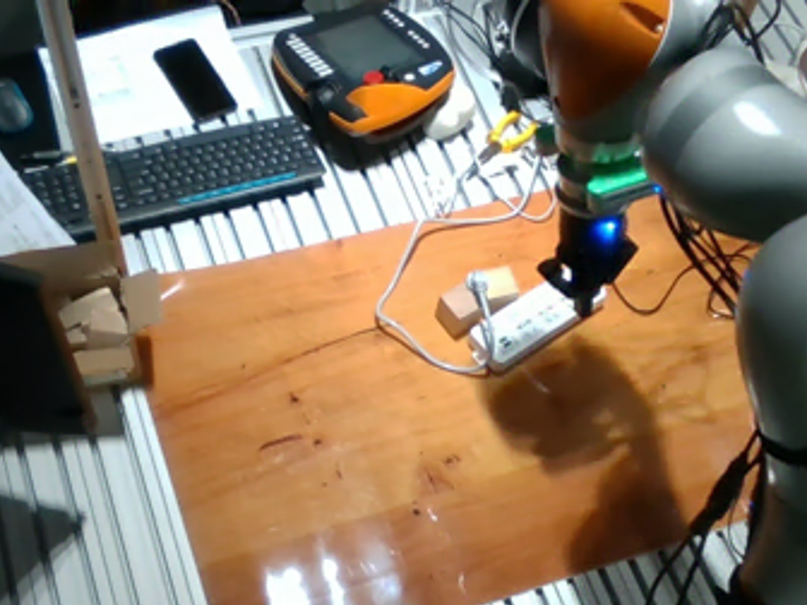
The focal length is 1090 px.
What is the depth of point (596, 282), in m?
1.306
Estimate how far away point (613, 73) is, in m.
1.045
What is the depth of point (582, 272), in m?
1.275
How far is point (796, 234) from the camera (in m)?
0.813
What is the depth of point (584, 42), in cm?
102.3
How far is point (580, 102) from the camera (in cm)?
108.3
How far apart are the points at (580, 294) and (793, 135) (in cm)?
44.3
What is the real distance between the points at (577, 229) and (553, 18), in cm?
25.0
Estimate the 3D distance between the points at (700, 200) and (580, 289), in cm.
38.1
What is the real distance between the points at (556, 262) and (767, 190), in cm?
39.0
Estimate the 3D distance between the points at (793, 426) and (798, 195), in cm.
19.5
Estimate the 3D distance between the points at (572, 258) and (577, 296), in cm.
6.7
